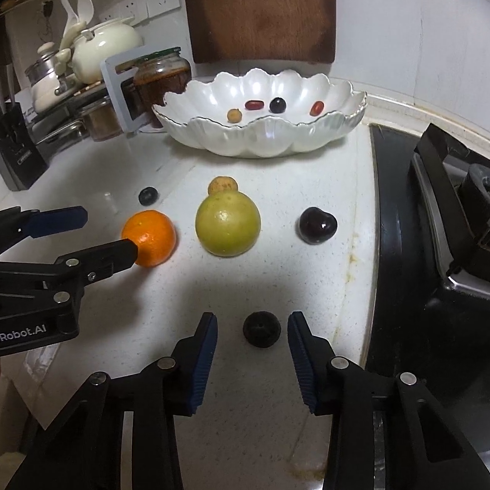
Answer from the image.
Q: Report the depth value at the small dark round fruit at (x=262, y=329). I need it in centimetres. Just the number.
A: 13.2
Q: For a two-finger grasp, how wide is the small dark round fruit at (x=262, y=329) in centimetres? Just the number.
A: 2.3
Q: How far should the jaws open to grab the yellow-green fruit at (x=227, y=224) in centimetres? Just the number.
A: 4.5
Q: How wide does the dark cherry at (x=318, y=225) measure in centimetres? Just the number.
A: 2.9
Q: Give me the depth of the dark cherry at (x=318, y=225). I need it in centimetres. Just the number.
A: 16.6
